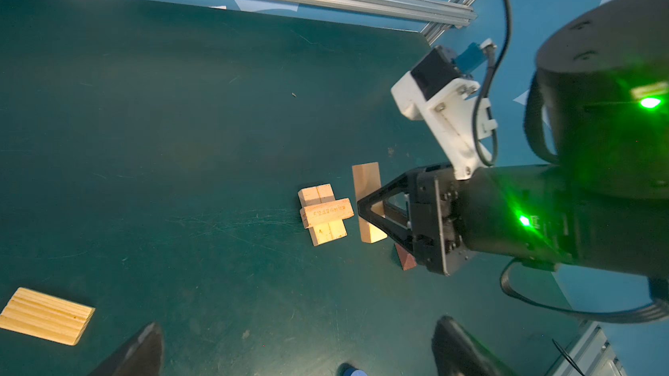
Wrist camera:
Prompt: With 210 mm more along my pointing direction, would I still be short of the grooved tan block @ (43, 316)? Reply YES or NO.
Response: NO

Prompt: The grooved tan block @ (43, 316) on the left side of the tool? Reply YES or NO.
Response: YES

